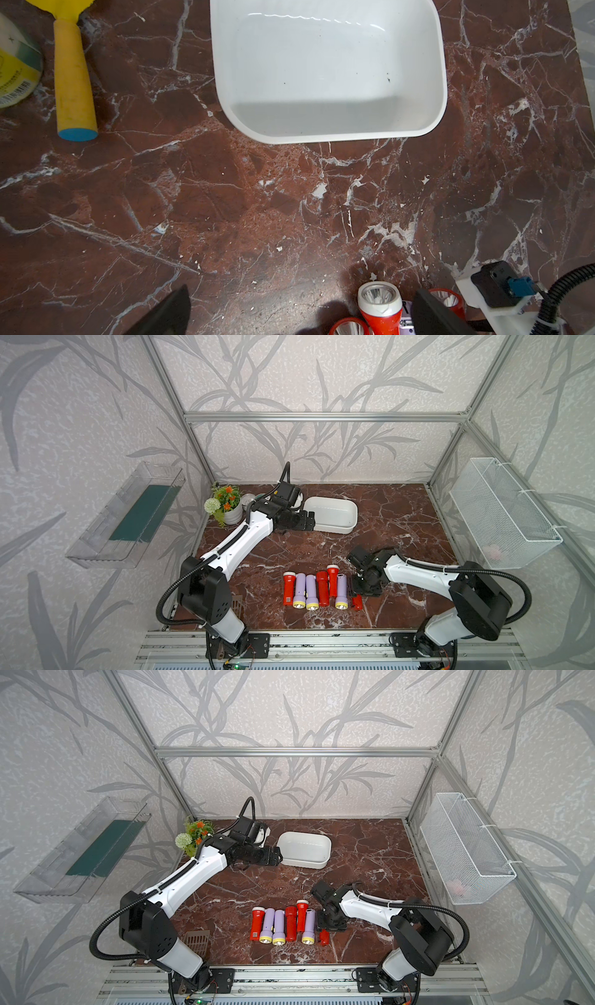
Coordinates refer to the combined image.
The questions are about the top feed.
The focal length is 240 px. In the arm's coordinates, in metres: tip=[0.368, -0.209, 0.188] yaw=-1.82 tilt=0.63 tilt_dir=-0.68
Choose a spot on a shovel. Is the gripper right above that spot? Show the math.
Shovel: pixel (71, 77)
Spot straight below the gripper: (254, 231)
Error right in the image ≈ -0.157 m
Error up in the image ≈ 0.132 m
Image right, in the arm's axes = (cos(yaw), sin(yaw)) = (cos(-1.82), sin(-1.82)) = (-0.247, -0.969)
Image up, in the arm's axes = (-sin(yaw), cos(yaw)) = (0.969, -0.247)
Move = error right * image right + error up * image up = -0.157 * (-0.247, -0.969) + 0.132 * (0.969, -0.247) = (0.167, 0.120) m
Target = tip + move = (0.368, -0.209) + (0.167, 0.120) = (0.535, -0.089) m
Length of the move = sqrt(0.167^2 + 0.120^2) = 0.206 m
Lined up (within 0.02 m)? 0.206 >= 0.02, so no
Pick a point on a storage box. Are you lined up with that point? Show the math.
Storage box: pixel (329, 135)
Spot straight below the gripper: (254, 231)
Error right in the image ≈ 0.061 m
Error up in the image ≈ 0.090 m
Image right, in the arm's axes = (cos(yaw), sin(yaw)) = (cos(-1.82), sin(-1.82)) = (-0.247, -0.969)
Image up, in the arm's axes = (-sin(yaw), cos(yaw)) = (0.969, -0.247)
Move = error right * image right + error up * image up = 0.061 * (-0.247, -0.969) + 0.090 * (0.969, -0.247) = (0.072, -0.081) m
Target = tip + move = (0.368, -0.209) + (0.072, -0.081) = (0.440, -0.290) m
Length of the move = sqrt(0.072^2 + (-0.081)^2) = 0.108 m
Lined up (within 0.02 m)? 0.108 >= 0.02, so no
